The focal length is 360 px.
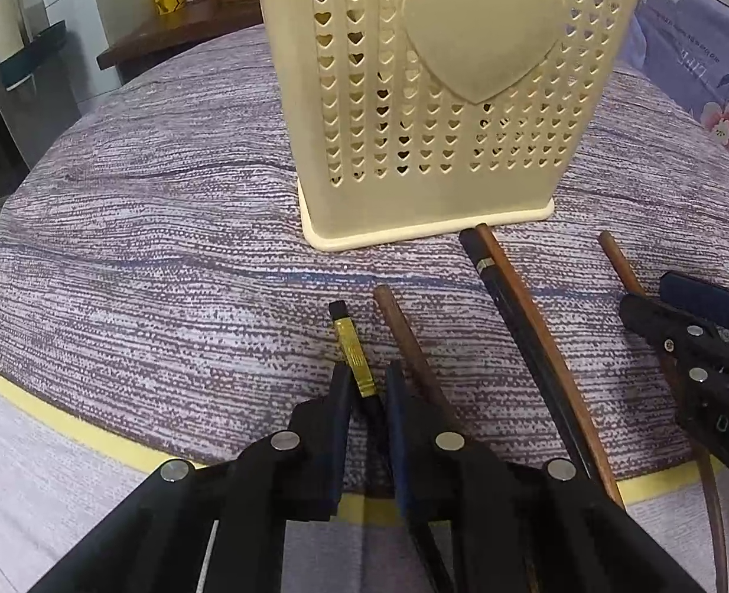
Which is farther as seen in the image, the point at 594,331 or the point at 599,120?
the point at 599,120

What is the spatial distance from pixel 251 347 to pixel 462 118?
0.117 m

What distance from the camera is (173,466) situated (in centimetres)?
6.7

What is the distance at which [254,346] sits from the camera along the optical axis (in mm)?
137

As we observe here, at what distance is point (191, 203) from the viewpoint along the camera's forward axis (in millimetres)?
183

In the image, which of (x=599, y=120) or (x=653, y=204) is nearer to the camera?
(x=653, y=204)

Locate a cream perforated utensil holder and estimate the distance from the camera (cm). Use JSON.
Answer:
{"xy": [444, 79], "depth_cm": 9.9}

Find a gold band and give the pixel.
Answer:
[354, 351]

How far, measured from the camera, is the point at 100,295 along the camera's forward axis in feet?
0.489

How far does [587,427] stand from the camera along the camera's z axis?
0.111 meters

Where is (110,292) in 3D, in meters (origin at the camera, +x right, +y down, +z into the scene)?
(-0.128, -0.001, 0.150)

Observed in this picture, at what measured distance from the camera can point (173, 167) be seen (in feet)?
0.662

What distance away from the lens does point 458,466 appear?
0.233 ft

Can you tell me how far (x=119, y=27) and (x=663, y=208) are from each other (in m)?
1.018

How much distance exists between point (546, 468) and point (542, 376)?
0.220ft

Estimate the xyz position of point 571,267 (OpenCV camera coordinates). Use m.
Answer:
(0.101, -0.013, 0.156)

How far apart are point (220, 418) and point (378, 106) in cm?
12.3

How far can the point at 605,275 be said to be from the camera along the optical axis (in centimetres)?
15.2

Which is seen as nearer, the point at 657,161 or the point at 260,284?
the point at 260,284

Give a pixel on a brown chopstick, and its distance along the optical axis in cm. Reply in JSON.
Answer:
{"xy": [409, 339], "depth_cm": 13.5}
